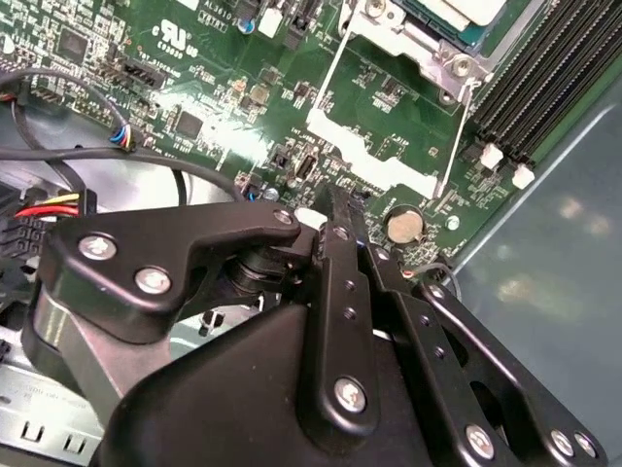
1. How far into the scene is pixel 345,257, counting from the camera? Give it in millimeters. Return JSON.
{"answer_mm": 108}
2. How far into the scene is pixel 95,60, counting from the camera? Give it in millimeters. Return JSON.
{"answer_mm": 172}
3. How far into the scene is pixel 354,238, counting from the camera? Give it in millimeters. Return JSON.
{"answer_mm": 125}
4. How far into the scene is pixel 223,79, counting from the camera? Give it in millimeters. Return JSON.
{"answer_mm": 176}
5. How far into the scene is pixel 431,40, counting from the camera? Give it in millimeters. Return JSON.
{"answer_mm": 163}
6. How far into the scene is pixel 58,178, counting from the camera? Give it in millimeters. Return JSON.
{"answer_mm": 215}
